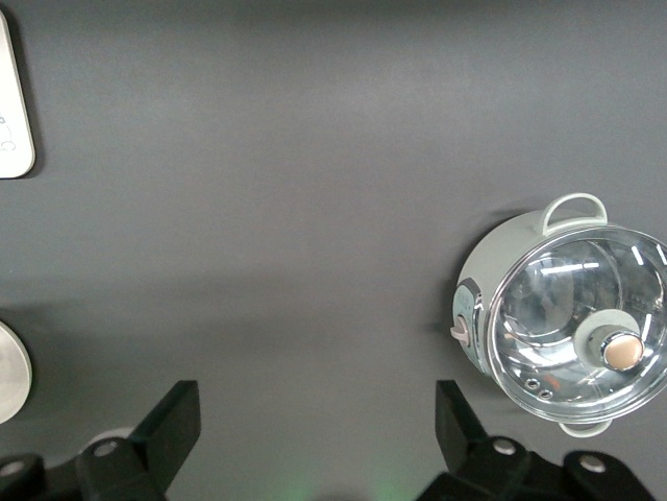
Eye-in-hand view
(1) From this vantage point, how far off is the point at (152,217)?
Solution: about 56.1 cm
(2) Estimate depth: the point at (360,73).
Solution: about 51.9 cm
(3) Who's closer to the camera, the point at (508,283) or the point at (241,79)?
Solution: the point at (508,283)
(4) Estimate the camera's range to the point at (62,483).
Solution: about 10.1 cm
(5) Find the depth of the point at (55,81).
Solution: about 52.2 cm
(6) depth of the point at (359,396)
Solution: about 62.5 cm
